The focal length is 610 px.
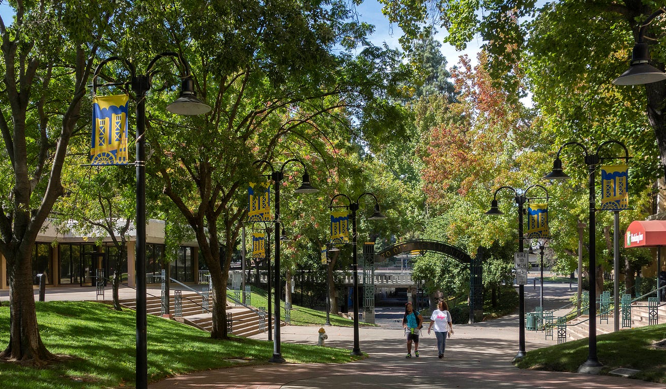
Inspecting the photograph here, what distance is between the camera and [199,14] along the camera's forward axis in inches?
489

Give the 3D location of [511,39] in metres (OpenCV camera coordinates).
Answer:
(4.64, -4.03, 15.64)

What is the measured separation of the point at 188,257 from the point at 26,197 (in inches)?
1593

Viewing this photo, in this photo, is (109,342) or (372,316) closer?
(109,342)

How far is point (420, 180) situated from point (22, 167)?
43163 mm

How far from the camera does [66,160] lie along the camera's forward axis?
811 inches

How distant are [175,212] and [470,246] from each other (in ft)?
63.0

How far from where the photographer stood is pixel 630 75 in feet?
26.7

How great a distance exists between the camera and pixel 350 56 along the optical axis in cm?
1806

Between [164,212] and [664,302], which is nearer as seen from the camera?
[164,212]

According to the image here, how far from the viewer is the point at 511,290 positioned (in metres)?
45.8

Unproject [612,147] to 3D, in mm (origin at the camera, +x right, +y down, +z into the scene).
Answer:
(8335, -1389, 18002)

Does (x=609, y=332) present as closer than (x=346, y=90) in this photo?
No

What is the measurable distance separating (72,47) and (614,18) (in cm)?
1294

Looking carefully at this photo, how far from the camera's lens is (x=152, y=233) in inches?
1584

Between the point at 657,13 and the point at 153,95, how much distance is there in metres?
14.2

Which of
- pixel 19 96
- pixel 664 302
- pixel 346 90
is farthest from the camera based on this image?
pixel 664 302

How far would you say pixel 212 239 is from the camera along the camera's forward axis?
19.1 meters

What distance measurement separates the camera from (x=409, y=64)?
17.6 m

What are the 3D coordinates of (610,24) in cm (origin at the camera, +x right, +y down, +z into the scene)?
(728, -445, 1581)

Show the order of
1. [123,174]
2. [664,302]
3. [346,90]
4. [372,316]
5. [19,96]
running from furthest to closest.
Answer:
1. [372,316]
2. [664,302]
3. [346,90]
4. [123,174]
5. [19,96]

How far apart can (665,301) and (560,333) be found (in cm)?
705

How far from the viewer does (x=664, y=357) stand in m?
12.5
